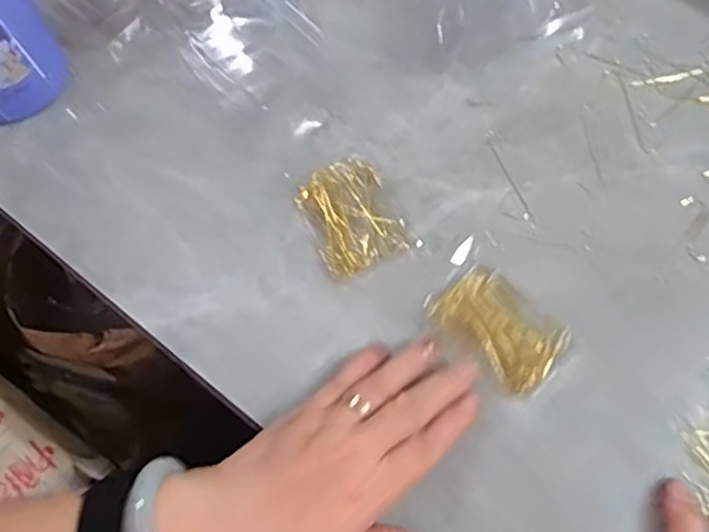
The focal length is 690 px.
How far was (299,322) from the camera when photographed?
399mm

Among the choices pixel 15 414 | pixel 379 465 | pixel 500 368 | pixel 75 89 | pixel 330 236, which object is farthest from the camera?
pixel 15 414

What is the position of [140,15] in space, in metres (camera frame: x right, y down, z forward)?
(-0.144, -0.168, 0.460)

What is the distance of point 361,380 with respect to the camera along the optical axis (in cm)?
36.7

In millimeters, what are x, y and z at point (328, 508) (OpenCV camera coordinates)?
(-12, 113, 320)

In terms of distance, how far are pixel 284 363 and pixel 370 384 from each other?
0.056 metres

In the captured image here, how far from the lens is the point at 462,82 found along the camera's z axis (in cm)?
45.8

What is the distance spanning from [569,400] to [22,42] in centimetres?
37.6

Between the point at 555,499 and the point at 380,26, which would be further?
the point at 380,26

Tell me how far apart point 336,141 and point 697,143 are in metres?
0.229

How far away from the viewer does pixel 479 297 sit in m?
0.388

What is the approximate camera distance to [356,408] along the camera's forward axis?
0.354 metres

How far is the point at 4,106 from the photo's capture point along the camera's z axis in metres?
0.426

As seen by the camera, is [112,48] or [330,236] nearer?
[330,236]

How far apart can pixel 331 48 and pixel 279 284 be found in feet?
0.561

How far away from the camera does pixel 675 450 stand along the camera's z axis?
37.0 centimetres

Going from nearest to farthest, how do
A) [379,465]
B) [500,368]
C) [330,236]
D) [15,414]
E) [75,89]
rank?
[379,465], [500,368], [330,236], [75,89], [15,414]

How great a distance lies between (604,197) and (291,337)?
0.687ft

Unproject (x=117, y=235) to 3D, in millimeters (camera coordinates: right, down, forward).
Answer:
(-150, -19, 432)

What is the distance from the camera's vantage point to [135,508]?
0.306 meters

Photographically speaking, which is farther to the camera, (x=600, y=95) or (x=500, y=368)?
(x=600, y=95)

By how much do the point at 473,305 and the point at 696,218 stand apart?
15.4cm

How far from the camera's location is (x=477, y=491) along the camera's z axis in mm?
365
